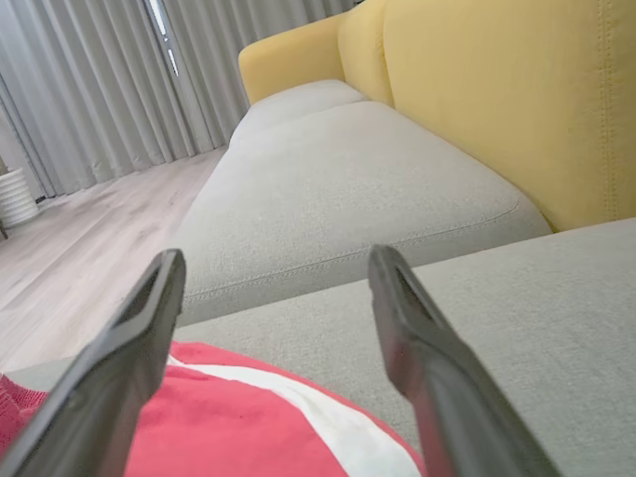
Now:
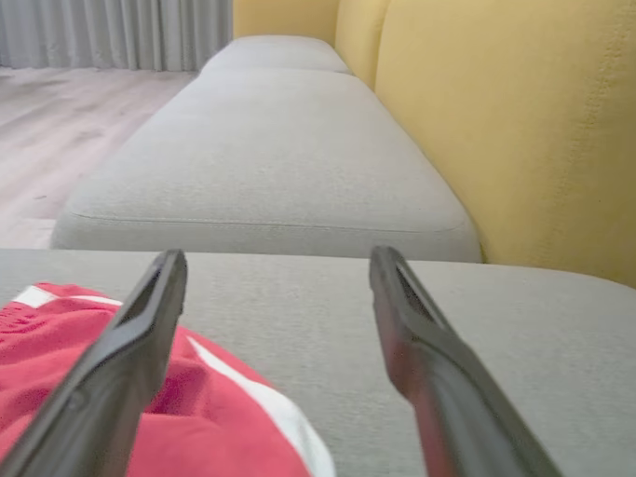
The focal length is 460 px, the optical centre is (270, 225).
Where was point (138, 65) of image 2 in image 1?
[173, 157]
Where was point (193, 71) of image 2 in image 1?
[223, 146]
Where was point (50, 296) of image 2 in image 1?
hidden
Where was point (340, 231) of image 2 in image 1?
[398, 246]
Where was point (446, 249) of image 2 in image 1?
[509, 231]
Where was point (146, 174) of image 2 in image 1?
[205, 248]
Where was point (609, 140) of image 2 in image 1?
[634, 76]
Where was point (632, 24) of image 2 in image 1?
out of view
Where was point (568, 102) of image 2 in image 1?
[579, 55]
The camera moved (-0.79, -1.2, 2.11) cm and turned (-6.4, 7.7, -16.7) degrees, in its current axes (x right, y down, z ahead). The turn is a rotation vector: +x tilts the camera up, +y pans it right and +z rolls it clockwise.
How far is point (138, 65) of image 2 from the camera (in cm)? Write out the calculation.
Same point in image 1: (173, 157)
Lens distortion: small
Without the rotation = (173, 157) rotated by (6.4, -7.7, 16.7) degrees = (137, 64)
Disparity in x = 137 − 138 = -1 px, too small to triangulate
Depth by eye ≈ 348.1 cm
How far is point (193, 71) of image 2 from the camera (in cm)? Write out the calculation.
Same point in image 1: (223, 146)
Lens distortion: small
Without the rotation = (223, 146) rotated by (6.4, -7.7, 16.7) degrees = (192, 70)
Disparity in x = 192 − 193 = -1 px, too small to triangulate
Depth by eye ≈ 347.5 cm
